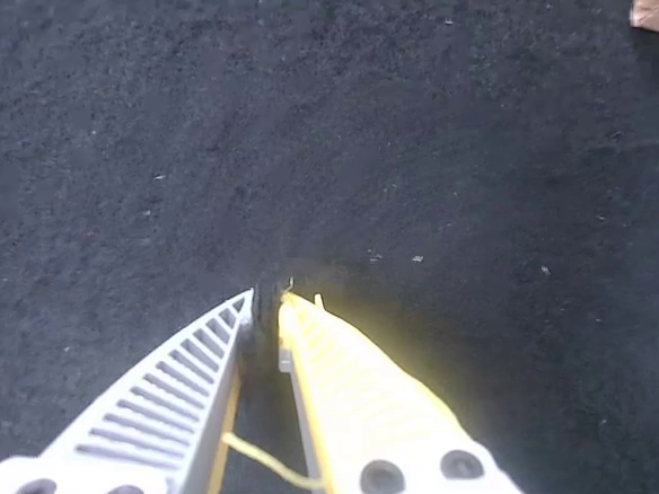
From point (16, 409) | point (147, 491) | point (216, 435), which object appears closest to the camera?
point (147, 491)

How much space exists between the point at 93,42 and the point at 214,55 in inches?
1.35

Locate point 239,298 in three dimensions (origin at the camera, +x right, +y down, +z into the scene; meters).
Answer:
(-0.022, 0.013, 0.125)

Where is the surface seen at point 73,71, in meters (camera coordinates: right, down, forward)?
(-0.071, -0.049, 0.138)

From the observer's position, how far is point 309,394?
0.096 m

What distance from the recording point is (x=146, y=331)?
0.136 metres

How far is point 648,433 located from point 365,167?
0.335 ft

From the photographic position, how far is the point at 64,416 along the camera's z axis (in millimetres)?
134

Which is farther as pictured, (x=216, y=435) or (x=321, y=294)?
(x=321, y=294)

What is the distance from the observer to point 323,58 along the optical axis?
0.141m

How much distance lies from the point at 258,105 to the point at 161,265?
0.051m

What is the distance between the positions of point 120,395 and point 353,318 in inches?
2.53

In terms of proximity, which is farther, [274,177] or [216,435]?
[274,177]

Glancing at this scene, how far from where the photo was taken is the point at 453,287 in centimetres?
13.9

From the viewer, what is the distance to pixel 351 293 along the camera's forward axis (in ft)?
0.452

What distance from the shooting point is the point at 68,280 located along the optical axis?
136 millimetres

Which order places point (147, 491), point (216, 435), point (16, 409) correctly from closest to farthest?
point (147, 491) → point (216, 435) → point (16, 409)

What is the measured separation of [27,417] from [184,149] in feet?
0.269

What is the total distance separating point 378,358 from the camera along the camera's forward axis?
3.99 inches

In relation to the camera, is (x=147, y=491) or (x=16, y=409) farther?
(x=16, y=409)

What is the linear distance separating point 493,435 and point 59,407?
11.4cm

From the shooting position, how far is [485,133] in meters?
0.141

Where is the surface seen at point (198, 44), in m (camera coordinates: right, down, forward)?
(-0.037, -0.056, 0.140)
